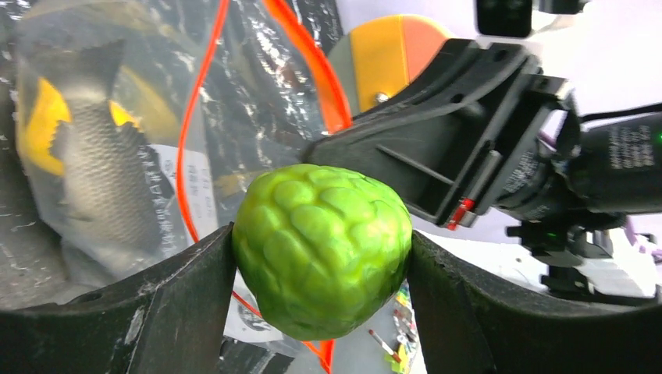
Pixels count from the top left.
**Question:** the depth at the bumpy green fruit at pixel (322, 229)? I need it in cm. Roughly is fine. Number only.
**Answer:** 11

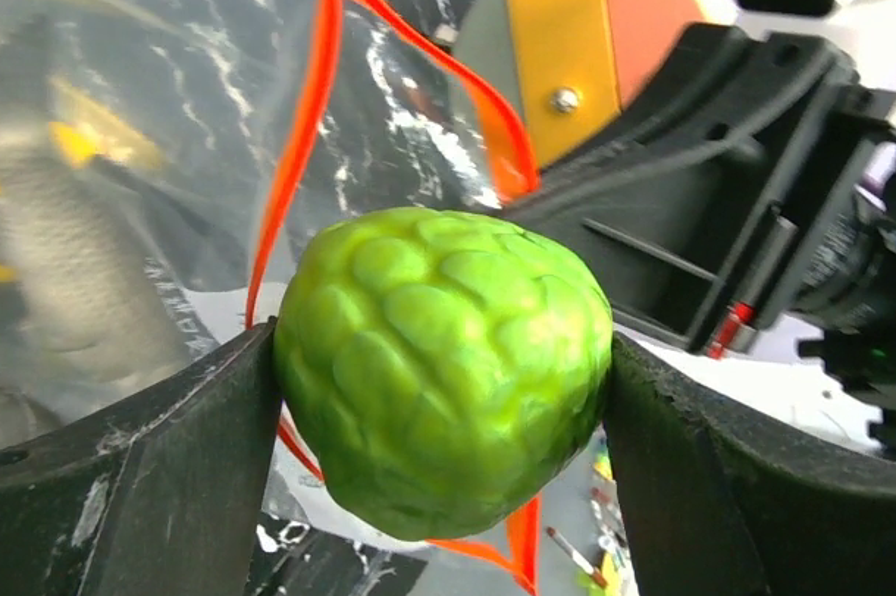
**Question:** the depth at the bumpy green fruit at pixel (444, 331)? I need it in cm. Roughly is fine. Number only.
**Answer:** 11

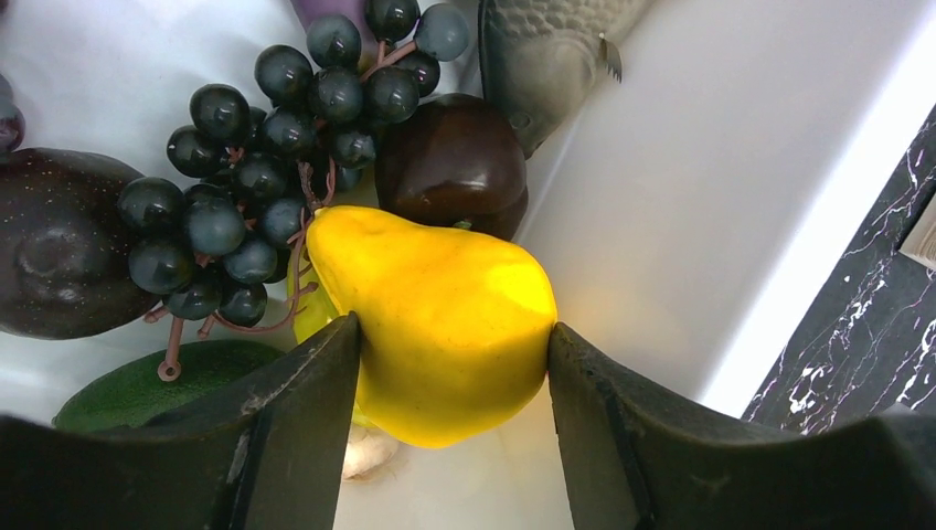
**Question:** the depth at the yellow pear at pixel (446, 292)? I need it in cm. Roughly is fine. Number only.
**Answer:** 13

